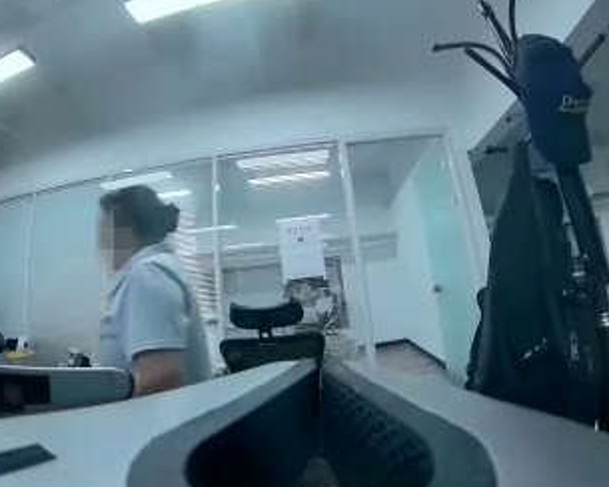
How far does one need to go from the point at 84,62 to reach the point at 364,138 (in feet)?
8.620

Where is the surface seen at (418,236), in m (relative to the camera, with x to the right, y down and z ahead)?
(1.082, -0.056, 2.755)

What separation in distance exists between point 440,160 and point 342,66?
1208mm

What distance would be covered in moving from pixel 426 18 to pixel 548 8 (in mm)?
1239

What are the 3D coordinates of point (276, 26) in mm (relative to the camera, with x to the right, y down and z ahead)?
(-247, -1732, 2075)

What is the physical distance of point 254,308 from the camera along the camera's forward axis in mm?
1267

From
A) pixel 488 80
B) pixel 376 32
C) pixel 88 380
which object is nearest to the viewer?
pixel 88 380

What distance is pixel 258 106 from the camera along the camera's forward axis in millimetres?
2416

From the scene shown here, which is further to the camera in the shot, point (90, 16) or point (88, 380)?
point (90, 16)

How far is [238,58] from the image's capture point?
2.293 m

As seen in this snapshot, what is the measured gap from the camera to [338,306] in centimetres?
219.8

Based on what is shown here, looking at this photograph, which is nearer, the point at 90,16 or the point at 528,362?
the point at 528,362

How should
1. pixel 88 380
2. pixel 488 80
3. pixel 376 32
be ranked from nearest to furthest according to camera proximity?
1. pixel 88 380
2. pixel 488 80
3. pixel 376 32

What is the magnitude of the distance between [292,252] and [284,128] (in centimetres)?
102.6

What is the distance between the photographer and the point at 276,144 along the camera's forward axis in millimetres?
2346

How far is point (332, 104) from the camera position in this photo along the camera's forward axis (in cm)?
236.8

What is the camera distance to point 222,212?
2.348 metres

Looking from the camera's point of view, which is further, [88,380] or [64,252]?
[64,252]

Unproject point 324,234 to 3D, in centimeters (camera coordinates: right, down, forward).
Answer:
(14.8, -6.6, 224.0)

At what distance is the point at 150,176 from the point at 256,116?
1056mm

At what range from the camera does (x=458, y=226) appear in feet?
7.319

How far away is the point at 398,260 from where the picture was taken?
2872mm

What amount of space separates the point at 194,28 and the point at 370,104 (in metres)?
1.598
